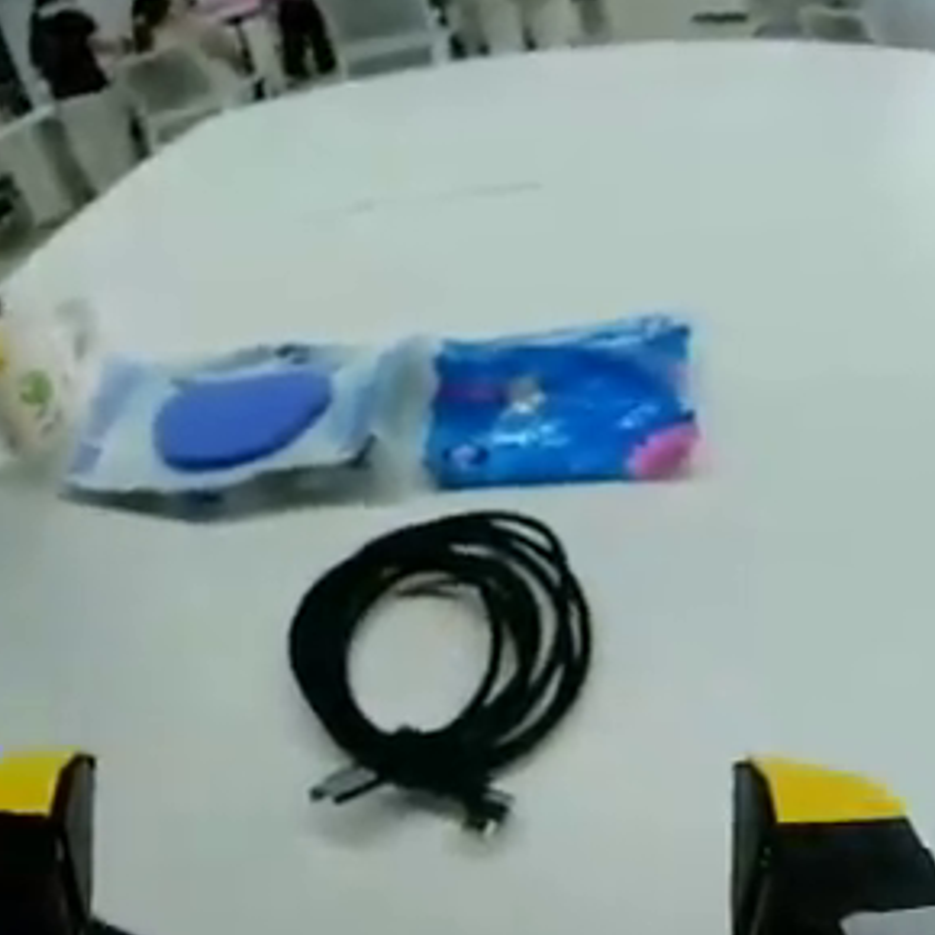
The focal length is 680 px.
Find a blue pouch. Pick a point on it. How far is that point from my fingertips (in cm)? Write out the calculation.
Where the fingertips would meet: pixel (456, 721), depth ~ 12.8 cm
Blue pouch: pixel (569, 407), depth ~ 31.3 cm
Forward = object depth - fingertip depth = 31.3 - 12.8 = 18.5 cm
Right of the fingertips ~ 6.8 cm
Down from the fingertips ~ -7.2 cm
Straight-line distance = sqrt(forward**2 + right**2 + down**2) = sqrt(18.5**2 + 6.8**2 + (-7.2)**2) = 21.0 cm
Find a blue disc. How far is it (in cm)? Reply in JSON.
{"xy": [224, 423], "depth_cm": 36.7}
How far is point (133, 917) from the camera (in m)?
0.186
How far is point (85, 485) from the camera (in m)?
0.363
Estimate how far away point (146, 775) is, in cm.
23.2
